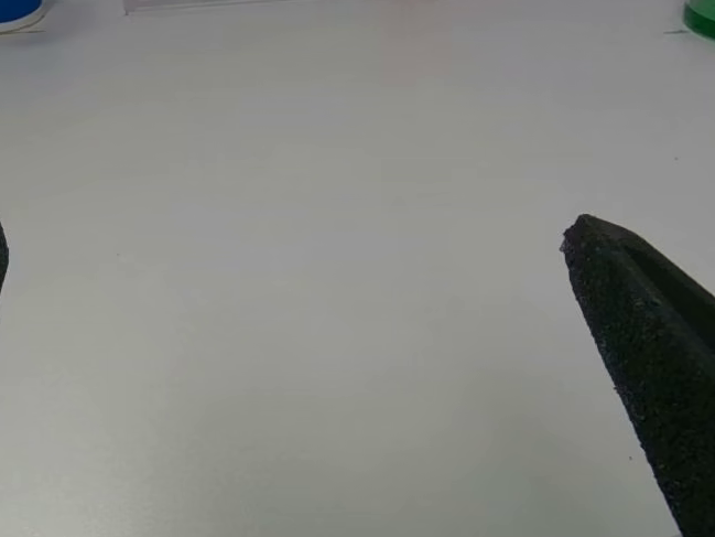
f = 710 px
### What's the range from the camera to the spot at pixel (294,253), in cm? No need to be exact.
About 32 centimeters

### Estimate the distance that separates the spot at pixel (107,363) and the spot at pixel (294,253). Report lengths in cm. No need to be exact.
About 10 centimeters

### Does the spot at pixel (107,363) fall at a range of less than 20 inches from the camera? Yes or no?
Yes

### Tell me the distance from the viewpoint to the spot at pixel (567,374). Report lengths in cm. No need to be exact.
About 28 centimeters

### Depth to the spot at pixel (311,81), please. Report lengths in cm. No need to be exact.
About 43 centimeters

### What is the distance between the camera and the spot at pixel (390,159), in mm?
About 374 millimeters

